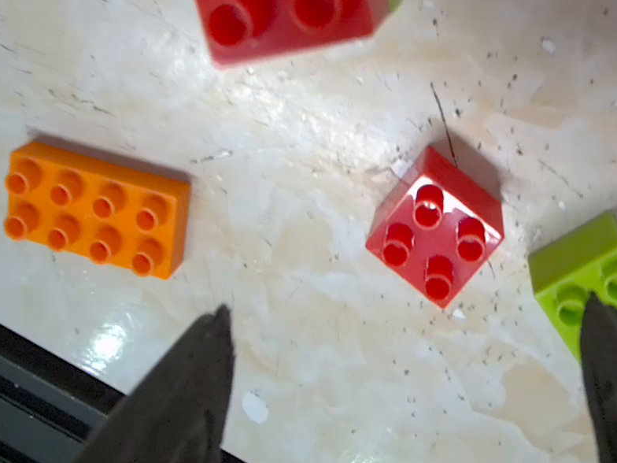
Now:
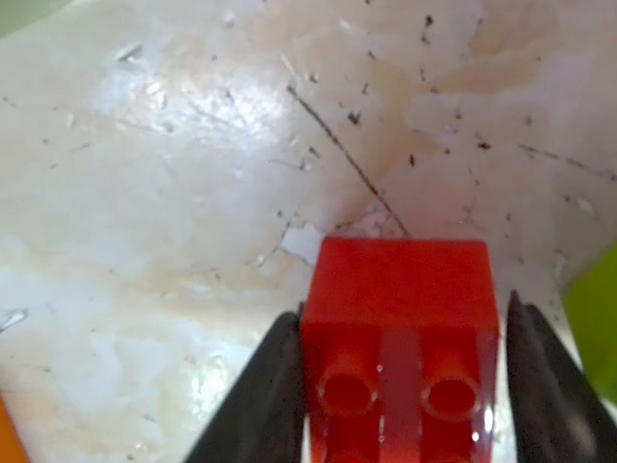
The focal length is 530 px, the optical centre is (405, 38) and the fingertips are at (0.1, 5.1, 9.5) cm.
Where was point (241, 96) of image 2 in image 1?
[404, 79]
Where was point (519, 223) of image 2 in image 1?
[524, 202]
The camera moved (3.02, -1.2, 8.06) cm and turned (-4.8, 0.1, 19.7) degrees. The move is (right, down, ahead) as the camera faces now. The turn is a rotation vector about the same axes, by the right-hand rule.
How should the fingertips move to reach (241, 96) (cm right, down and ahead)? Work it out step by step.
Match in image 1: (404, 79)
Lens distortion: small
Without the rotation = (404, 79) rotated by (4.8, -0.1, -19.7) degrees = (409, 33)
Shift in x = 409 - 241 = 168 px
Pixels from centre = 409 - 405 = 4 px
Depth = (focal length * move right - pixels from centre * move ahead) / shift = (530 * 3.02 - 4 * 8.06) / 168 = (1600.6 - 32.24) / 168 = 1568.36 / 168 = 9.3 cm
Right of the camera = (x - centre x) * depth / focal length = (241 - 405) * 9.3 / 530 = -2.9 cm
Down from the camera = (y - centre y) * depth / focal length = (96 - 38) * 9.3 / 530 = 1.0 cm
From the fingertips = (right, down, depth) - fingertips = (-2.9, 1.0, 9.3) - (0.1, 5.1, 9.5) = (-3.0, -4.1, -0.2) cm
Is that point where the fingertips would close? no
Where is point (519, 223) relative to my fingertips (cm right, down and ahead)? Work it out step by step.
Match in image 1: (524, 202)
Lens distortion: small
Without the rotation = (524, 202) rotated by (4.8, -0.1, -19.7) degrees = (561, 107)
Shift in y = 107 - 223 = -116 px
Pixels from centre = 107 - 38 = 69 px
Depth = (focal length * move down - pixels from centre * move ahead) / shift = (530 * (-1.2) - 69 * 8.06) / (-116) = (-636 - 556.14) / (-116) = -1192.14 / (-116) = 10.3 cm
Right of the camera ~ 2.2 cm
Down from the camera ~ 3.4 cm
From the fingertips = (right, down, depth) - fingertips = (2.2, 3.4, 10.3) - (0.1, 5.1, 9.5) = (2.1, -1.7, 0.8) cm
Is that point where the fingertips would close? maybe
